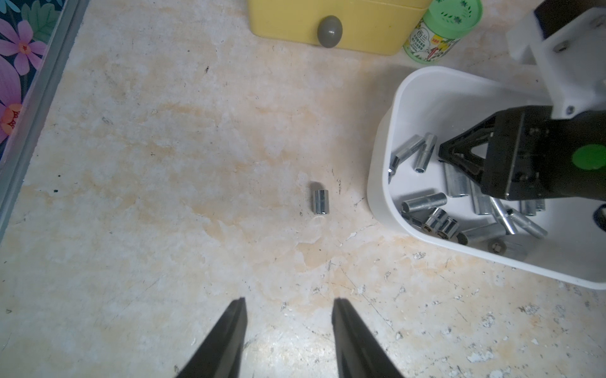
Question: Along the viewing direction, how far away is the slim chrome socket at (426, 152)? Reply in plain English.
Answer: It's 25.4 cm away.

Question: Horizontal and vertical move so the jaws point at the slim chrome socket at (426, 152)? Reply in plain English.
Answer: Approximately 15.8 cm right and 1.0 cm up.

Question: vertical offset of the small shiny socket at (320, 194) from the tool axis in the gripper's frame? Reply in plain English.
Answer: It's 2.2 cm down.

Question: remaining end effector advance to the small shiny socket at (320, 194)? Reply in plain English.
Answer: The small shiny socket at (320, 194): 14.3 cm.

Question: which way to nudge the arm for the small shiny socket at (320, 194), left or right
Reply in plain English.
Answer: The answer is right.

